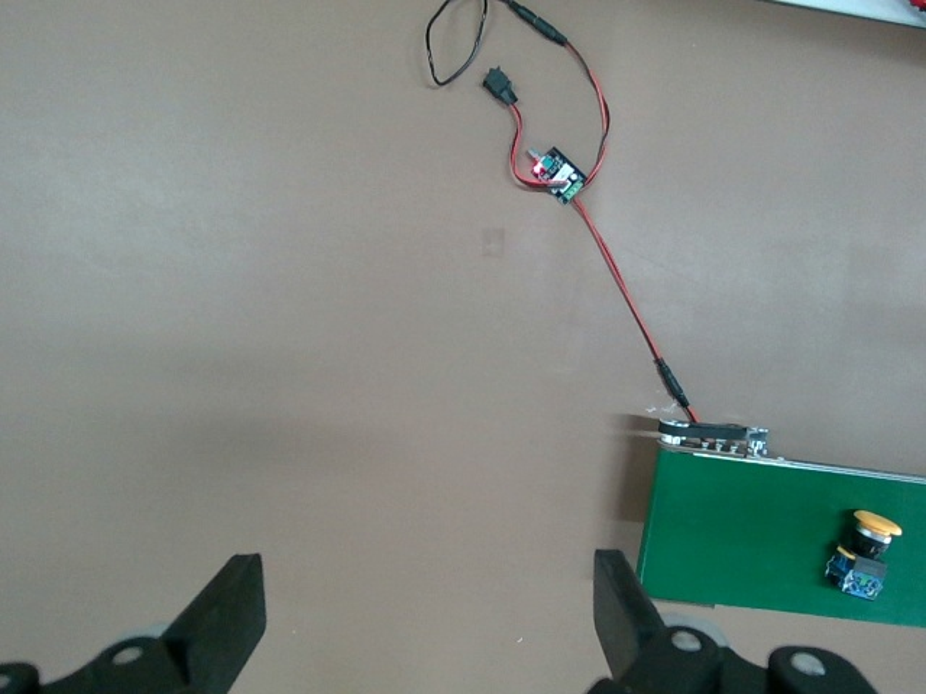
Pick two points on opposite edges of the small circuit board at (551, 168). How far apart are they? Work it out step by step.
Real span ≈ 6.2 cm
Opposite edges: (532, 150), (576, 192)
Apparent span = √((576 - 532)² + (192 - 150)²) = 61 px
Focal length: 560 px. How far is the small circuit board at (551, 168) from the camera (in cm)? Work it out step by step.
Depth = focal length × real span / apparent span = 560 × 6.2 / 61 = 56.9 cm
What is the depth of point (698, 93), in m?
0.569
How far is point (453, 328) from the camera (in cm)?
58.5
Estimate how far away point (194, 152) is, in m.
0.557
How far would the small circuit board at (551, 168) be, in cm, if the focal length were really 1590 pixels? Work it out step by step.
Depth = focal length × real span / apparent span = 1590 × 6.2 / 61 = 161.6 cm
